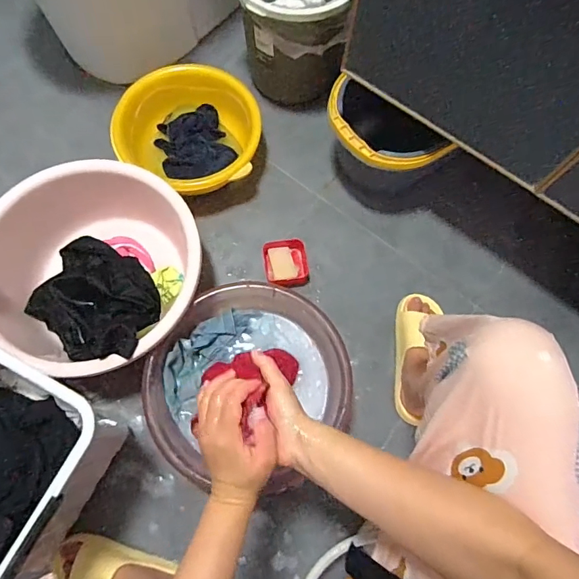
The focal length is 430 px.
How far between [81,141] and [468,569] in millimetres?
1187

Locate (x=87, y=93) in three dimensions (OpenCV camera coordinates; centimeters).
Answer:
(-50.6, -49.1, 107.4)

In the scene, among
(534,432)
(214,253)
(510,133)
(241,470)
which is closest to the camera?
(534,432)

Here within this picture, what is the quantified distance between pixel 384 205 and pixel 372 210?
2.7 centimetres

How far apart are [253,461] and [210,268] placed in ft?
1.740

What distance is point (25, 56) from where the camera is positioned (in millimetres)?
1054

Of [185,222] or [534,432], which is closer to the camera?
[534,432]

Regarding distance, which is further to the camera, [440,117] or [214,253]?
[214,253]

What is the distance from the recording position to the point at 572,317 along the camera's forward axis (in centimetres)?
88.7

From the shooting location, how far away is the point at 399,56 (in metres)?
0.695

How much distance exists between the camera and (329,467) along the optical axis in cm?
41.2

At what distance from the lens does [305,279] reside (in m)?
0.875

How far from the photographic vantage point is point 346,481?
1.317ft

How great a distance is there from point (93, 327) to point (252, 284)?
0.284 m

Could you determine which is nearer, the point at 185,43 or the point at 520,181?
the point at 520,181

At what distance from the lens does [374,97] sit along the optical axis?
0.780 meters

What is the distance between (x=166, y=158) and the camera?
942 millimetres

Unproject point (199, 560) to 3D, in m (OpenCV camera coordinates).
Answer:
(-0.080, 0.242, 0.382)

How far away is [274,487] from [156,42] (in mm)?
1039

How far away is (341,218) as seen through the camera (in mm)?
942

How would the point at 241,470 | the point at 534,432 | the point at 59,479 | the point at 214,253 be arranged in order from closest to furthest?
the point at 534,432
the point at 241,470
the point at 59,479
the point at 214,253

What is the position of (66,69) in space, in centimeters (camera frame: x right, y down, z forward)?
(-54.5, -53.7, 104.4)

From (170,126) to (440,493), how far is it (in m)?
0.899
